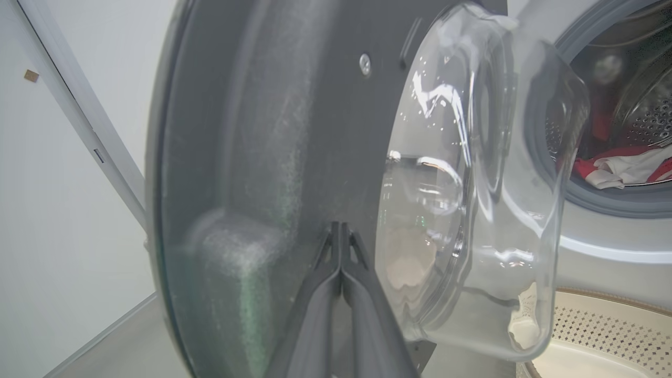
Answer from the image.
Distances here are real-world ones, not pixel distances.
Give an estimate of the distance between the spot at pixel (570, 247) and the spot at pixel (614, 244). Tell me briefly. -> That's roughly 61 mm.
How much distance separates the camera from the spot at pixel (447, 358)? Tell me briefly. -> About 493 mm from the camera.
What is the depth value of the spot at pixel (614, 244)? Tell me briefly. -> Estimated at 387 mm.
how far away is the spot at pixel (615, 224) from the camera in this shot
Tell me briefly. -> It's 376 mm away.
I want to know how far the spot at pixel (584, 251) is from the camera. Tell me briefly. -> It's about 405 mm away.
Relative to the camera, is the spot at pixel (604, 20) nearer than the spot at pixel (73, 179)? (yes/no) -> yes
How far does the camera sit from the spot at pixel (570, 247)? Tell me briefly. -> Approximately 414 mm.
